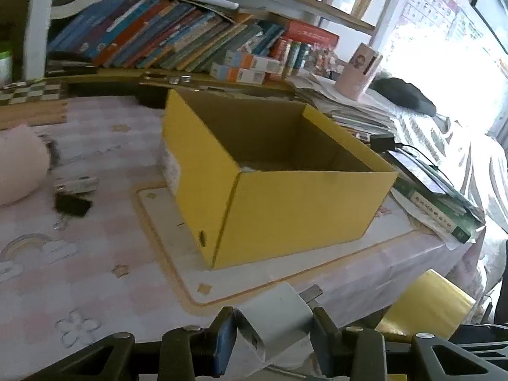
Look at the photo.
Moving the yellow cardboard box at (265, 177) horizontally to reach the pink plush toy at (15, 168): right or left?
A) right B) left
B)
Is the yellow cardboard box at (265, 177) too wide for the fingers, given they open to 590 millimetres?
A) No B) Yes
A)
